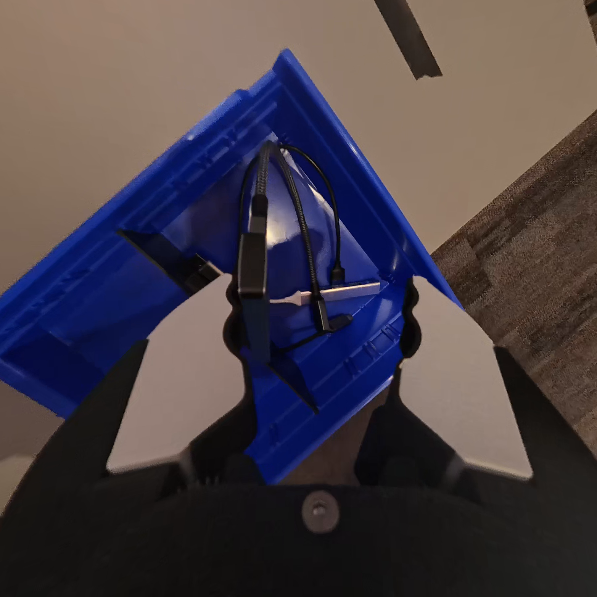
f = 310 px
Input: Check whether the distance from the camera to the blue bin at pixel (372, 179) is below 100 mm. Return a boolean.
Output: false
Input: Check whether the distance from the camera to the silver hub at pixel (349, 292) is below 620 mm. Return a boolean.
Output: true
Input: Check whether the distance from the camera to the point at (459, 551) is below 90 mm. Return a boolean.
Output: true
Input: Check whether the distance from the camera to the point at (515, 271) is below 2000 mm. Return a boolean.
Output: true
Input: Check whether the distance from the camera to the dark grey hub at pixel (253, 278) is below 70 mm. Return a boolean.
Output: false
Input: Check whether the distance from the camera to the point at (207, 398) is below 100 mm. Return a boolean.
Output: true
